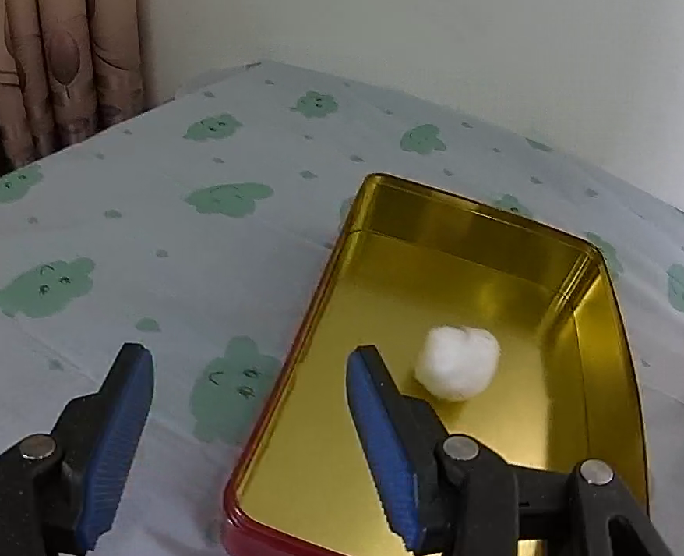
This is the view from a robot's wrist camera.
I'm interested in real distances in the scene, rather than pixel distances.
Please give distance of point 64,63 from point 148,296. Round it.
54 centimetres
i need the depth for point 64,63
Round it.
57 centimetres
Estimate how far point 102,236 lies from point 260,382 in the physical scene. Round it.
15 centimetres
